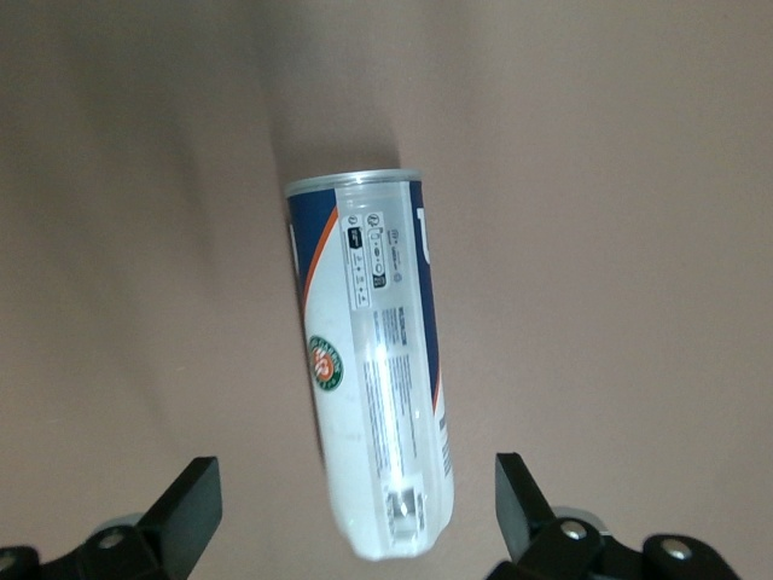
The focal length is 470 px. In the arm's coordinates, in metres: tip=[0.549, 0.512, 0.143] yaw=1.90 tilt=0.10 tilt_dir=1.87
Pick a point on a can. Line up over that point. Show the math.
Can: pixel (372, 376)
Spot straight below the gripper: (350, 384)
Error right in the picture ≈ 0.012 m
Error up in the picture ≈ 0.005 m
Picture right, in the arm's axes = (cos(yaw), sin(yaw)) = (cos(1.90), sin(1.90)) = (-0.323, 0.946)
Picture up, in the arm's axes = (-sin(yaw), cos(yaw)) = (-0.946, -0.323)
Move = error right × picture right + error up × picture up = 0.012 × (-0.323, 0.946) + 0.005 × (-0.946, -0.323) = (-0.009, 0.010) m
Goal = tip + move = (0.549, 0.512) + (-0.009, 0.010) = (0.540, 0.522) m
Distance to move = √((-0.009)² + 0.010²) = 0.013 m
Lined up to begin with (within 0.02 m)? 0.013 < 0.02, so yes
